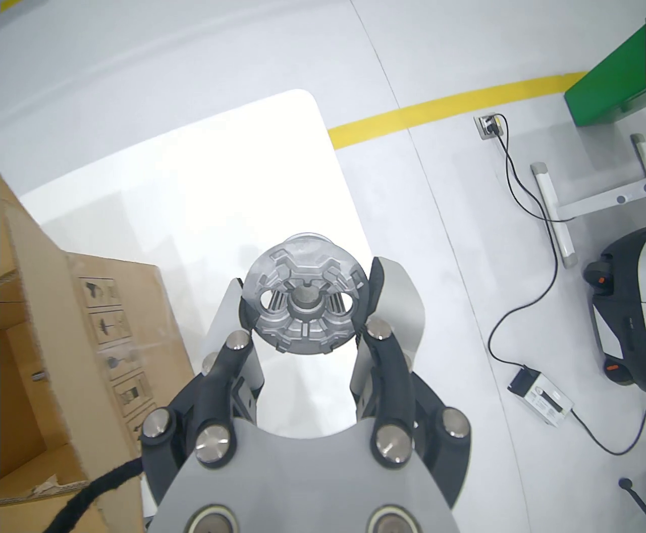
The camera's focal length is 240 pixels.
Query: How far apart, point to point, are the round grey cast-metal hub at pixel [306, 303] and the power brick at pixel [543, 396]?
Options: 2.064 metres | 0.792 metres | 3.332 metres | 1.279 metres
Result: 1.279 metres
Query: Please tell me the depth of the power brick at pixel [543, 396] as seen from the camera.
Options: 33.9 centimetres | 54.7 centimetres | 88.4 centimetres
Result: 88.4 centimetres
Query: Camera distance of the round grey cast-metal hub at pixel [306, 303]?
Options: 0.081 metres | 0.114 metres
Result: 0.114 metres
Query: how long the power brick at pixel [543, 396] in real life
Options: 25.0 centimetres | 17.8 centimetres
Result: 25.0 centimetres
